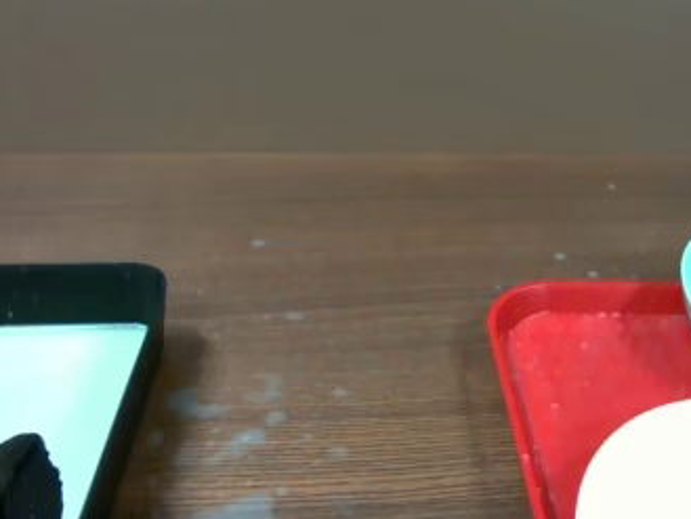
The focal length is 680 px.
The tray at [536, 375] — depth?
0.361 metres from the camera.
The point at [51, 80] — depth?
0.580 metres from the camera.
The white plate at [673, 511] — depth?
0.286 metres from the camera.
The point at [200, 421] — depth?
0.341 metres from the camera.
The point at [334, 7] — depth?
0.546 metres from the camera.
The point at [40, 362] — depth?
0.371 metres from the camera.
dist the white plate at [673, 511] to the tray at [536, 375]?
It comes to 0.096 metres.
